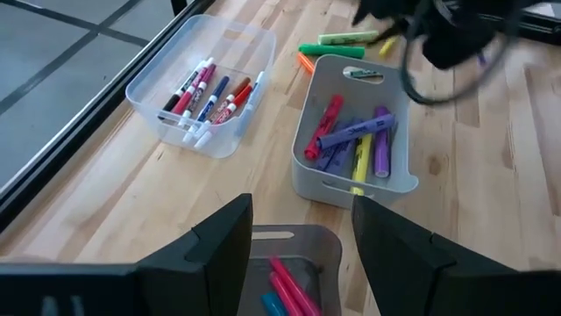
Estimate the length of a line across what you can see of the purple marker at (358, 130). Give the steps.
Physical size ≈ 11.8 cm
Edges: (317, 144), (394, 119)
Size in pixels = sqrt((394 - 317)^2 + (144 - 119)^2) = 81 px
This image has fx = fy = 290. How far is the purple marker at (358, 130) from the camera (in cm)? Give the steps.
Distance from the camera = focal length * physical size / size in pixels = 290 * 11.8 / 81 = 42.2 cm
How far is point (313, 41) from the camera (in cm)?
55.5
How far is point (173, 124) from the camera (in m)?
0.350
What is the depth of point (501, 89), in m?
0.511
